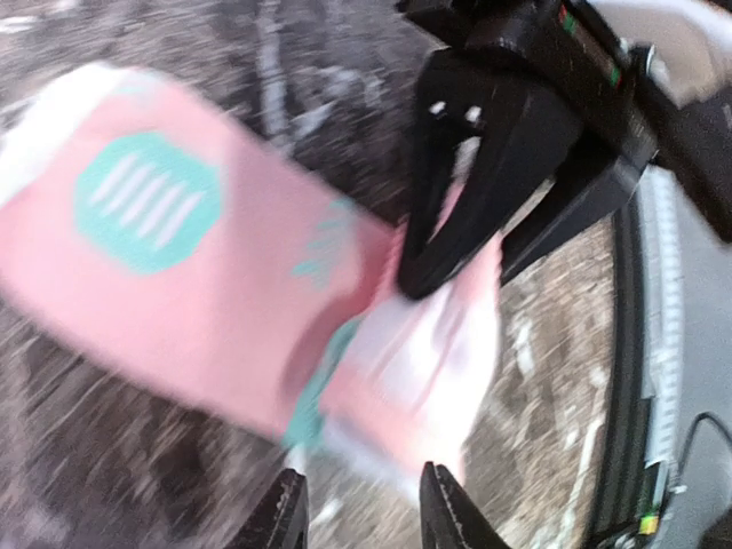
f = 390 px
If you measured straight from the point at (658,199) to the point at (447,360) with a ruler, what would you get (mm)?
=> 292
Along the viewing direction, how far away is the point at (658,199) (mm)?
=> 266
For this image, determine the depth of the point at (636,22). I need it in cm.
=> 8.0
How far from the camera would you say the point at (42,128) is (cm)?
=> 10.7
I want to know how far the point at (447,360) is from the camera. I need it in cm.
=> 11.5
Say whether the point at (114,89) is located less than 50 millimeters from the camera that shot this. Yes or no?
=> no
